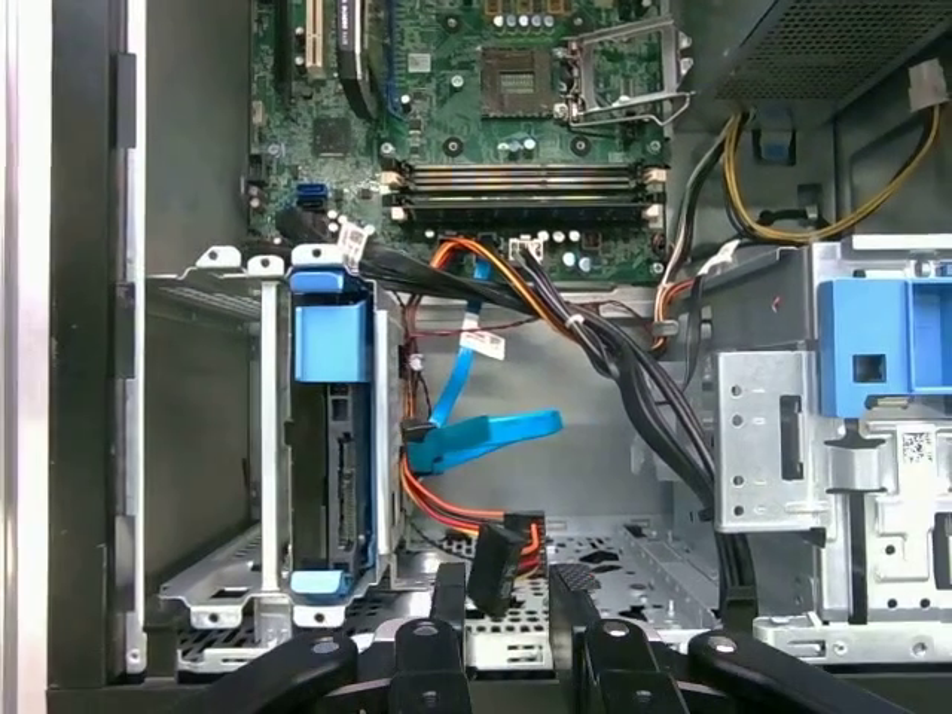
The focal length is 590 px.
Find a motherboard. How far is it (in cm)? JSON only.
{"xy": [418, 119], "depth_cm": 34.7}
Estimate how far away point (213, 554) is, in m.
0.256
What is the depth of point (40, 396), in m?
0.360
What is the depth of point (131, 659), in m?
0.189
